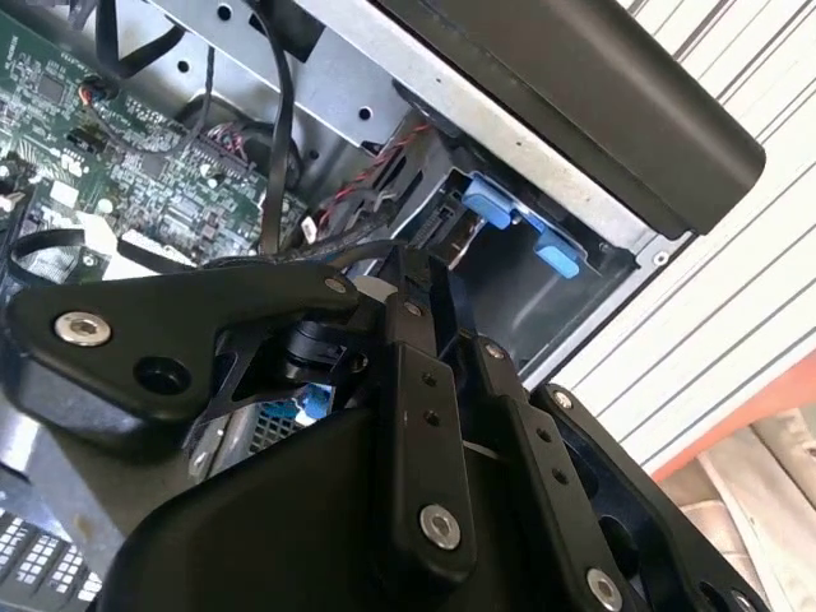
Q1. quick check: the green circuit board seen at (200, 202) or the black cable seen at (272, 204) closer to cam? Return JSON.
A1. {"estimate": "black cable"}

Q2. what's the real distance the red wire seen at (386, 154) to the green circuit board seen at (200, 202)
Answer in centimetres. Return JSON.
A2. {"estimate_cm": 13.7}

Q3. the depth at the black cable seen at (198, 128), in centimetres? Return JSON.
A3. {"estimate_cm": 27.5}

